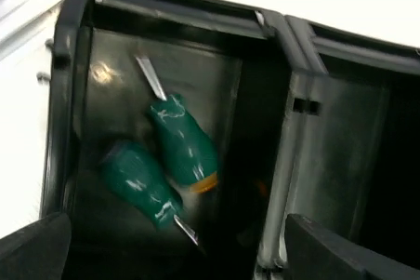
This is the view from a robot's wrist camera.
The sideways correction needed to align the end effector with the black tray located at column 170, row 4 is 0.005 m left.
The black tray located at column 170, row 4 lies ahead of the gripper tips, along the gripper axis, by 0.118 m.
